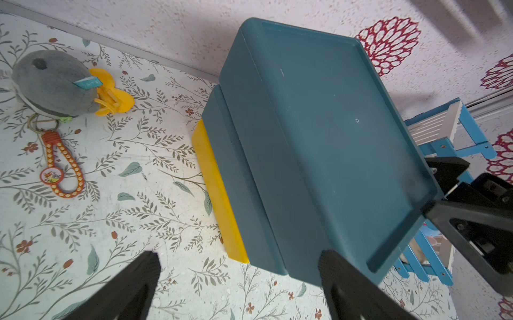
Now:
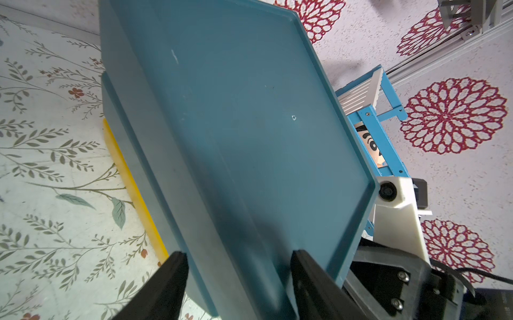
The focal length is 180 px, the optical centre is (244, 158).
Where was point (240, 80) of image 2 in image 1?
[334, 111]
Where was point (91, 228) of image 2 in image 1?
[190, 210]
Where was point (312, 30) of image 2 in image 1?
[379, 65]
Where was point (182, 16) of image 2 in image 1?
[301, 70]
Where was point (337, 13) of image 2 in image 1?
[408, 50]
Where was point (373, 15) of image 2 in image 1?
[450, 51]
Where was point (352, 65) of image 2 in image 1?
[422, 97]
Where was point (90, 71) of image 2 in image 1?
[198, 97]
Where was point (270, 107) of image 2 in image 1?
[354, 131]
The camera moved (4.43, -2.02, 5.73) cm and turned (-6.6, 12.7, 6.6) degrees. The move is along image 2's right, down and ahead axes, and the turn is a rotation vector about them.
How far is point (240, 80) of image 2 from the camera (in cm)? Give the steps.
In image 1: (334, 111)
Lens distortion: small
Without the rotation = (334, 111) rotated by (6.6, -12.7, -6.6) degrees = (284, 85)
Disparity in x = 284 - 240 = 44 px
Pixels from centre = 284 - 244 = 40 px
Depth = (focal length · move right - pixels from centre · move ahead) / disparity = (180 · 4.43 - 40 · 5.73) / 44 = (797.4 - 229.2) / 44 = 568.2 / 44 = 12.9 cm
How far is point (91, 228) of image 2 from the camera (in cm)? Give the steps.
In image 1: (190, 210)
Lens distortion: small
Without the rotation = (190, 210) rotated by (6.6, -12.7, -6.6) degrees = (151, 200)
Disparity in x = 151 - 91 = 60 px
Pixels from centre = 151 - 244 = -93 px
Depth = (focal length · move right - pixels from centre · move ahead) / disparity = (180 · 4.43 - (-93) · 5.73) / 60 = (797.4 - (-532.89)) / 60 = 1330.29 / 60 = 22.2 cm
